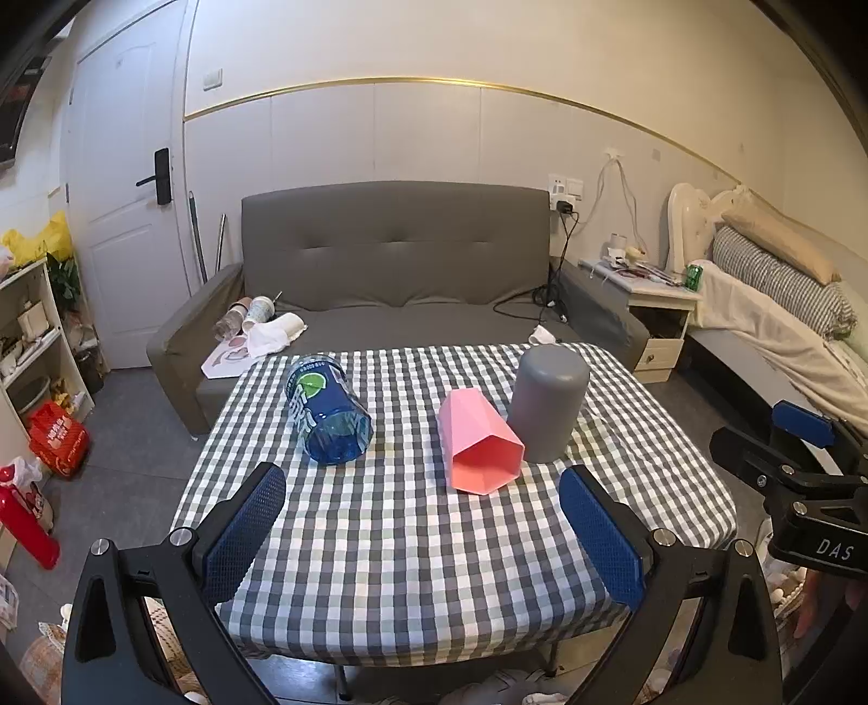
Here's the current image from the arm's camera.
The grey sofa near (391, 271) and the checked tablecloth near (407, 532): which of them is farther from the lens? Looks like the grey sofa.
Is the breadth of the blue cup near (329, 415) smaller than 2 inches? No
